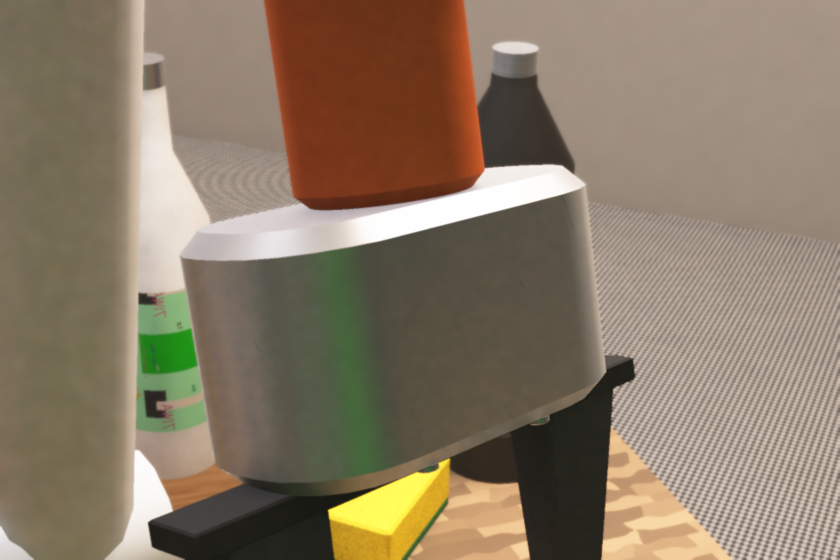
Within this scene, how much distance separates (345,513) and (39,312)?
390mm

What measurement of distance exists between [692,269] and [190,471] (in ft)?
7.064

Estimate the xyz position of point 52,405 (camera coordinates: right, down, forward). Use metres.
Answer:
(-0.143, 0.049, 0.494)

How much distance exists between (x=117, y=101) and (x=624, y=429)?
76.74 inches

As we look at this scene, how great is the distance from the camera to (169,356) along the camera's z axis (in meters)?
0.879

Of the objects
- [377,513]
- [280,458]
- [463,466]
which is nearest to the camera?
[280,458]

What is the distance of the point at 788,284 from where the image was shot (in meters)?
2.854

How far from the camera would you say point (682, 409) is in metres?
2.355

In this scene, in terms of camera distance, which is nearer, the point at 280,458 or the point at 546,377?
the point at 280,458

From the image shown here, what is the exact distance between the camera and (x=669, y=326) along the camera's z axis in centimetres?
265.9

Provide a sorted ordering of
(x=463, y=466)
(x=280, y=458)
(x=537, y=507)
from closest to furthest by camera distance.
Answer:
(x=280, y=458) < (x=537, y=507) < (x=463, y=466)

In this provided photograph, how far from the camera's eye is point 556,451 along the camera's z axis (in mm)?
301

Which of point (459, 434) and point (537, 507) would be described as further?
point (537, 507)

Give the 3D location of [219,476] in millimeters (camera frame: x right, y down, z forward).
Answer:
(-146, 143, 925)

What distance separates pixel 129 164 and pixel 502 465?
52.4cm

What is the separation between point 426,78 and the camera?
25.1cm

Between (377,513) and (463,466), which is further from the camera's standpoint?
(463,466)

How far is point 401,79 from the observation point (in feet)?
0.816

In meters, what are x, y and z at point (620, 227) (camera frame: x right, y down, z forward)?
(0.496, -0.129, 3.138)

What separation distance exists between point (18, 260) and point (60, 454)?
0.316 feet

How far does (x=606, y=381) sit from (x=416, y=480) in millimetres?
555

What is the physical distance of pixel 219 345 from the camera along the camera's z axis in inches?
9.64

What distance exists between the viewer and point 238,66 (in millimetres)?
3549
